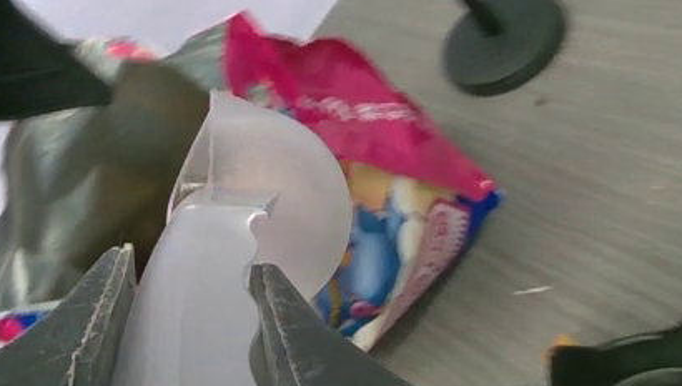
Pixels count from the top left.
Input: Distance from camera: which is greater, the surface at [386, 74] or the surface at [596, 177]?
Output: The surface at [386, 74] is the farther one.
Input: how far away is the surface at [439, 270] from the camera in this shot
(in inches)
Output: Around 21.3 inches.
Input: Where along the depth axis is the surface at [380, 373], counting from the camera (inches)?
Output: About 3.5 inches.
Input: For the log: distance between the surface at [273, 27] and the surface at [380, 373] (inches)?
Output: About 33.5 inches.
Input: What's nearer the camera in this picture, the surface at [503, 163] or the surface at [273, 27]?
Output: The surface at [503, 163].
Input: What is the true 3D distance from the surface at [363, 293] to the surface at [596, 177] (inches)?
Output: roughly 7.9 inches
